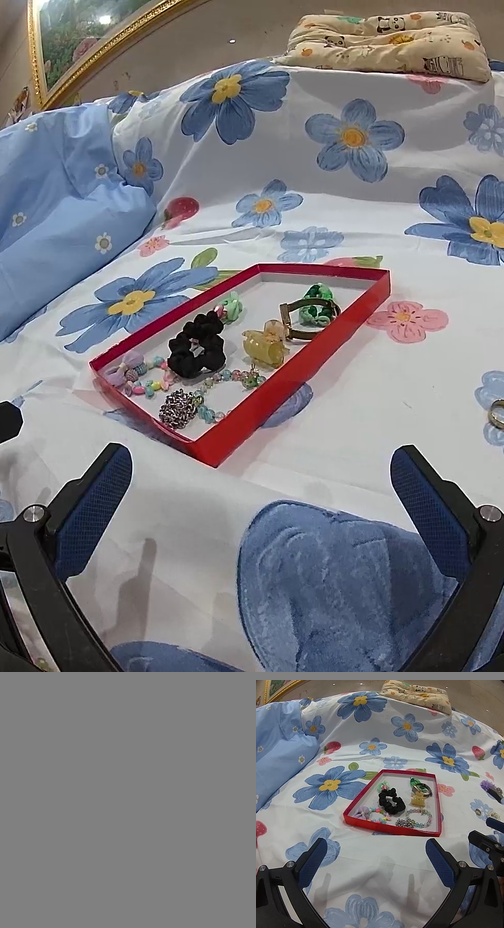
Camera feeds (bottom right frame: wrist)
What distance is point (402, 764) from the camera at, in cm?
about 52 cm
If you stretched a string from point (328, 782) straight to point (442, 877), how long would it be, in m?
about 0.45 m
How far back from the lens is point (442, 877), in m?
about 0.07 m
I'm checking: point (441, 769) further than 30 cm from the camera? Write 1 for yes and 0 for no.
1
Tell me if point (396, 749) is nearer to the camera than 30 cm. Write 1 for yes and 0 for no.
0
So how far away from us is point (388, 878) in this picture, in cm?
about 13 cm
